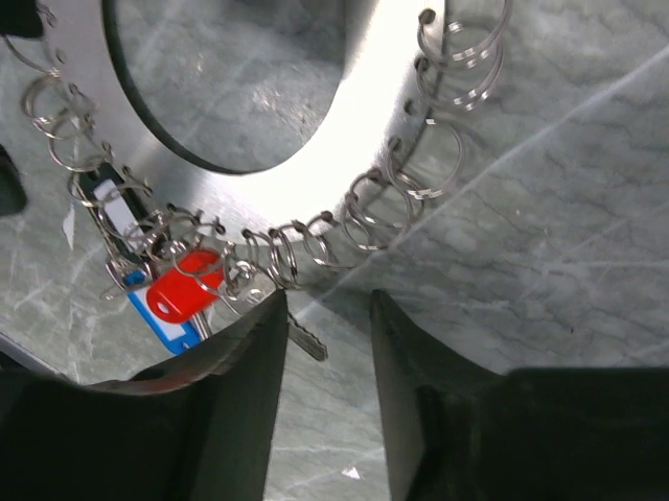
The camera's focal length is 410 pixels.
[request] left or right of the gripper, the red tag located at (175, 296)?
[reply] Left
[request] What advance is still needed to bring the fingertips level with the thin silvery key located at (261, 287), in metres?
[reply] 0.013 metres
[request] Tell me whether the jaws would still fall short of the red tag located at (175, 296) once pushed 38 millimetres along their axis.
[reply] No
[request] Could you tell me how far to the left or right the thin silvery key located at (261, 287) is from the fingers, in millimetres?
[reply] Left by 27 millimetres
